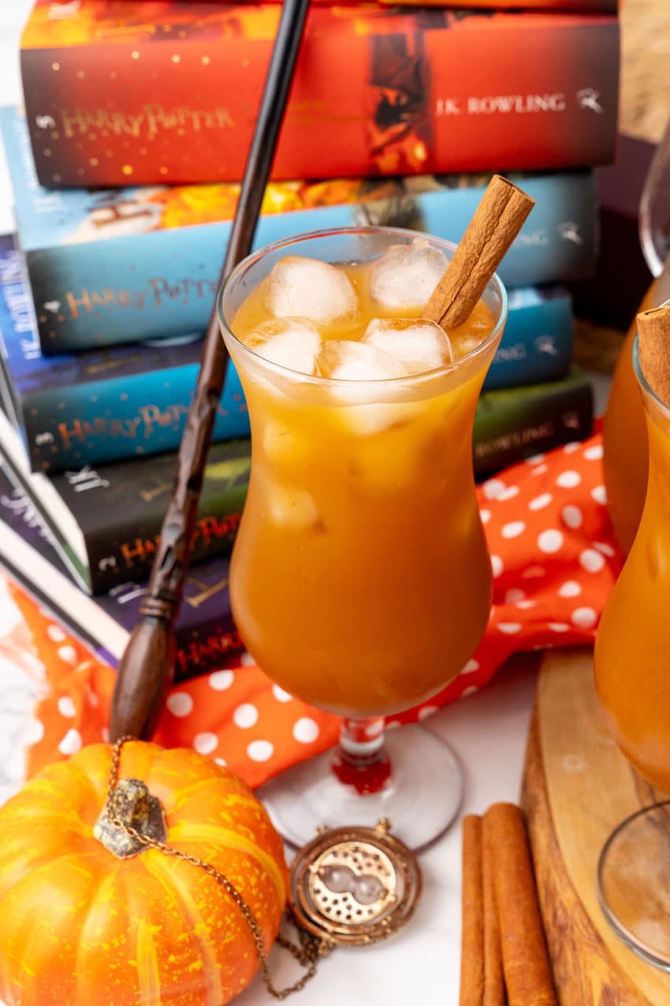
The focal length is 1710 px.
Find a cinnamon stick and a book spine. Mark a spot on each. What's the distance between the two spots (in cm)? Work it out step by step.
Cinnamon stick: at (479, 252), depth ≈ 47.0 cm
Book spine: at (326, 120), depth ≈ 60.3 cm
Difference across the image ≈ 7.8 cm
Depth difference = 60.3 − 47.0 = 13.3 cm
Straight-line distance = √(difference across the image² + depth difference²) = √(7.8² + 13.3²) = 15.4 cm
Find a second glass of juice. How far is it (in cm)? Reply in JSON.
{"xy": [359, 509], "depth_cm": 48.4}
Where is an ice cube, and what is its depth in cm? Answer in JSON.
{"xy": [308, 289], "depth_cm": 49.3}
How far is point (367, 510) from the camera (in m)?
0.48
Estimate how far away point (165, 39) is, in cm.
58.2
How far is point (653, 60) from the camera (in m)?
0.81
